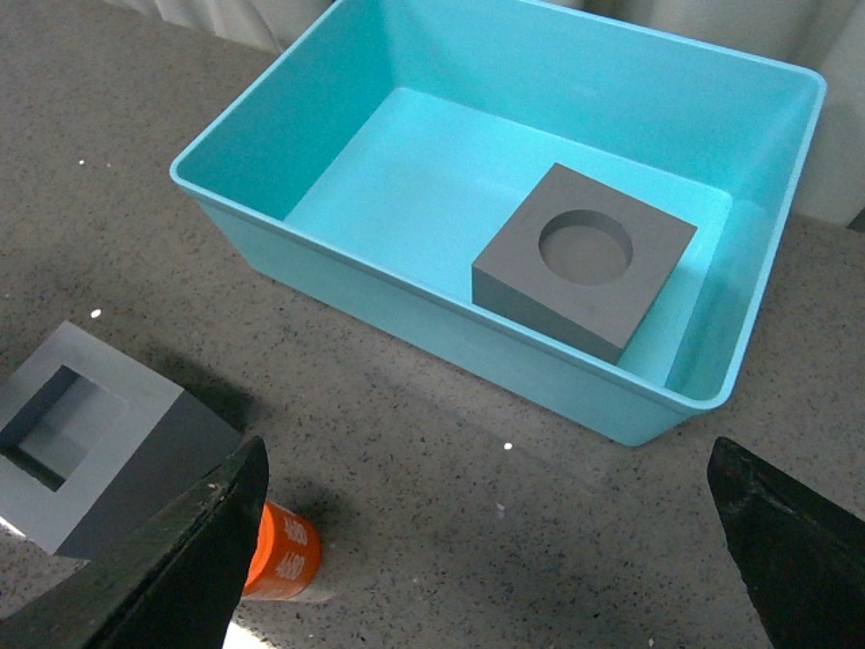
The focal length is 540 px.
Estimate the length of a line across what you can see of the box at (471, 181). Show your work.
Actual size ≈ 31.7 cm
Endpoints: (231, 107), (768, 273)
Apparent size = √((768 − 231)² + (273 − 107)²) = 562 px
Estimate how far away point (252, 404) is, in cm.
34.8
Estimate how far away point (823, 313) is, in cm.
35.4
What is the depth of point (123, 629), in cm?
6.0
